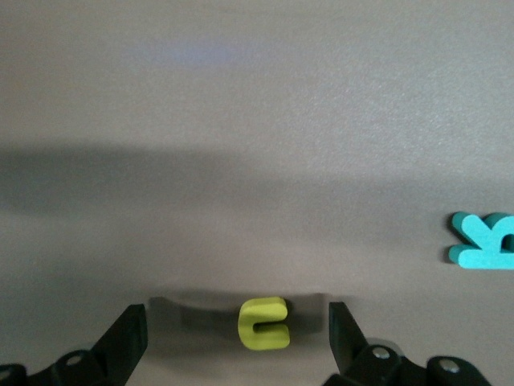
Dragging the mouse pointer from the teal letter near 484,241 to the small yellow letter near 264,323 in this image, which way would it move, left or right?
left
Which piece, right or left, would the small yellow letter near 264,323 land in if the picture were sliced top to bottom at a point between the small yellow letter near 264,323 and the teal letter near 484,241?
left
